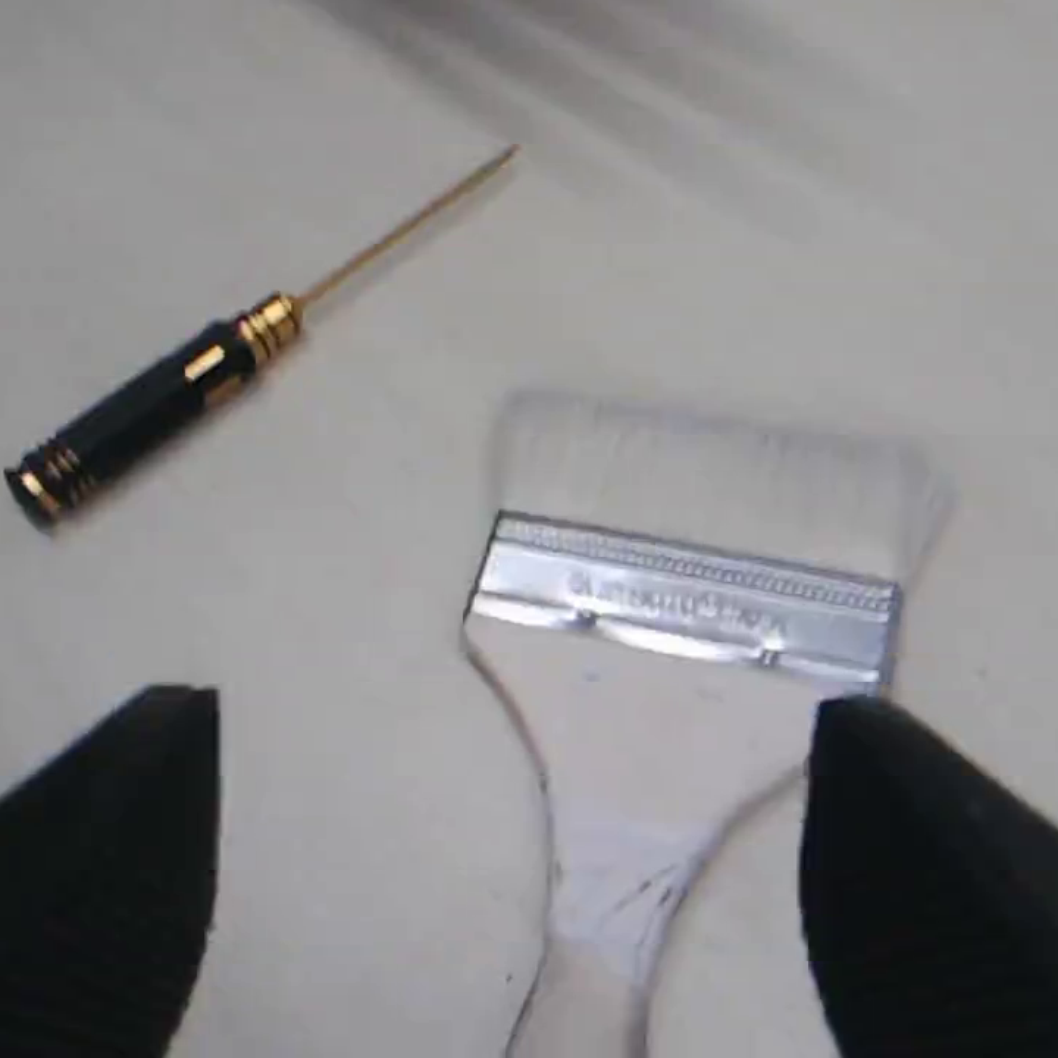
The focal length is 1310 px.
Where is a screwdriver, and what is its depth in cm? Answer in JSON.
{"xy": [168, 397], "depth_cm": 33.3}
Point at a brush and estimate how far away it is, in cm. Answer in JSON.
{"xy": [682, 595], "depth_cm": 30.2}
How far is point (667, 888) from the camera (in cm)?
26.7
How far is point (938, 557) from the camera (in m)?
0.300
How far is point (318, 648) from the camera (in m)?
0.306
